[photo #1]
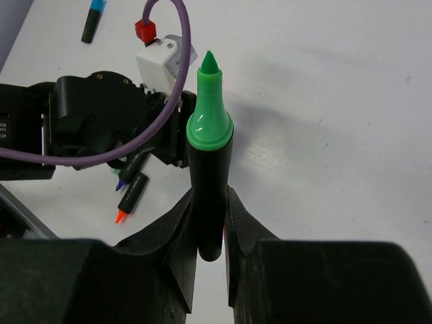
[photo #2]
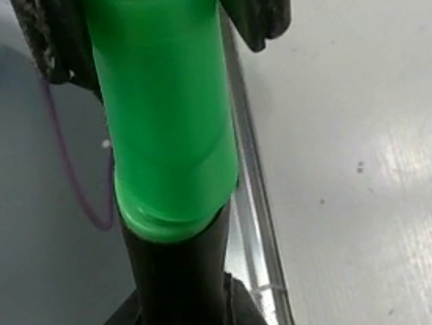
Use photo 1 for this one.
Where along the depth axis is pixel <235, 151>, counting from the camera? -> roughly 41.8 cm
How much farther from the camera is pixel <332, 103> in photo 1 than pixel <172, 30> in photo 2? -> 31.0 cm
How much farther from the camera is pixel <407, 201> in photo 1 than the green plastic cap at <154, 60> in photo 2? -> 25.8 cm
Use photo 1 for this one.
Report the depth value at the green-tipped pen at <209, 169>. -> roughly 9.5 cm
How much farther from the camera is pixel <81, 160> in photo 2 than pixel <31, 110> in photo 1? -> 45.7 cm
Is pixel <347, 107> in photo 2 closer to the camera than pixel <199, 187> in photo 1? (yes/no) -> no
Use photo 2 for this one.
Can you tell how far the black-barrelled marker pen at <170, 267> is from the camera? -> roughly 8.9 cm
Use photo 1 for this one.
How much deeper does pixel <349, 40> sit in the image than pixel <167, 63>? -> roughly 10.1 cm
